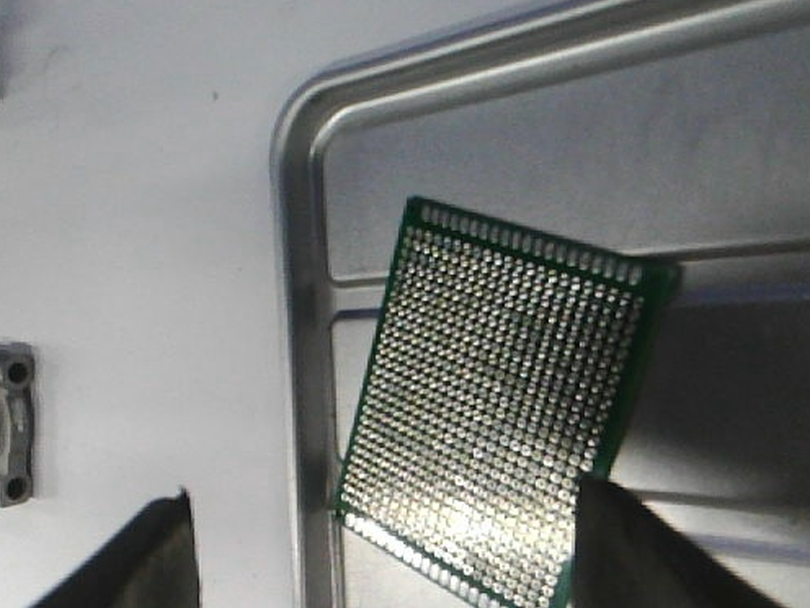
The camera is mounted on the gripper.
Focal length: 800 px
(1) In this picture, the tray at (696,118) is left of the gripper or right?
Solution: right
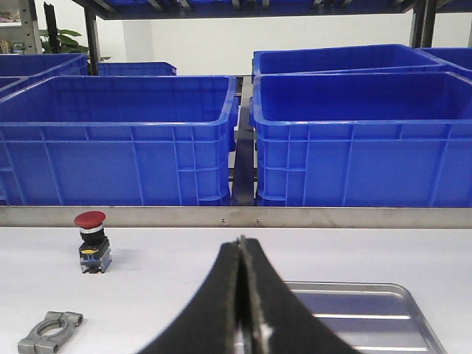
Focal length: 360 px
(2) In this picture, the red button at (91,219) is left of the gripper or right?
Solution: left
